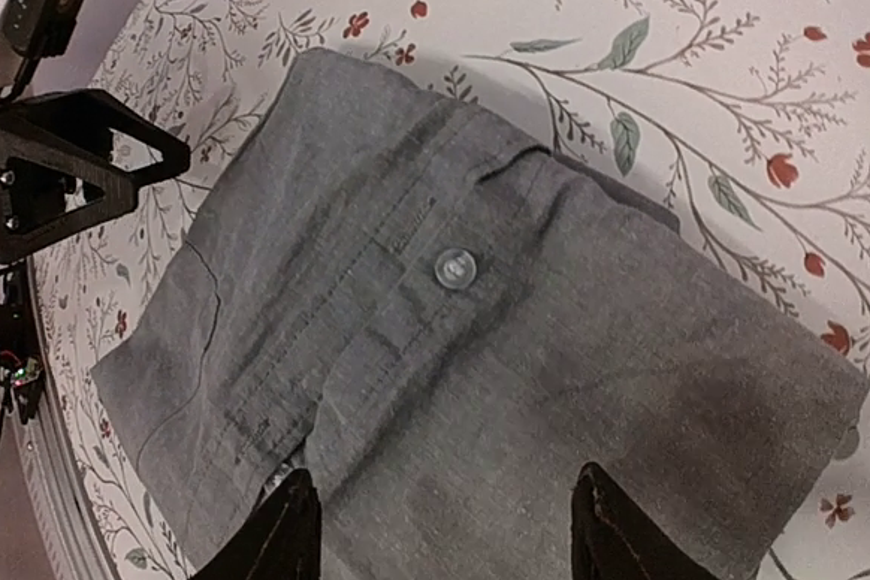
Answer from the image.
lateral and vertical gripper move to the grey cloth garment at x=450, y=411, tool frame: right by 3 mm / down by 22 mm
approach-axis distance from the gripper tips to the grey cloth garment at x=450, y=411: 45 mm
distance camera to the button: 150 mm
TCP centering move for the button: right by 4 mm / up by 13 mm
